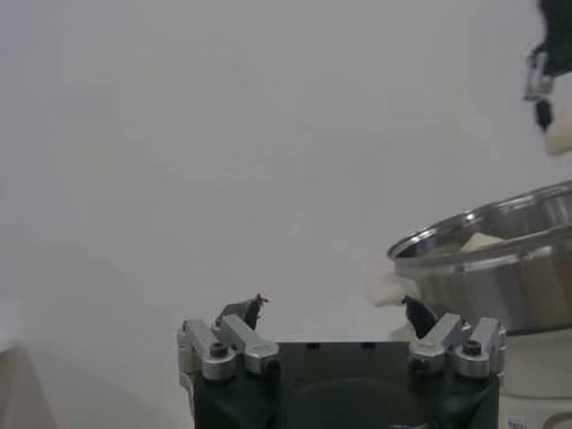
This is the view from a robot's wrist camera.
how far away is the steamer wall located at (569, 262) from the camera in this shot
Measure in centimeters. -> 24.9 centimeters
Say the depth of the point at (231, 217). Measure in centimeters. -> 67.1 centimeters
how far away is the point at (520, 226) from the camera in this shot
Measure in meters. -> 0.470 meters
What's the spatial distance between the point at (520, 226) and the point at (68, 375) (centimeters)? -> 73.9 centimeters
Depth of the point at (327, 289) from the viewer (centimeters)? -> 68.8 centimeters
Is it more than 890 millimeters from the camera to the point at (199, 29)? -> no
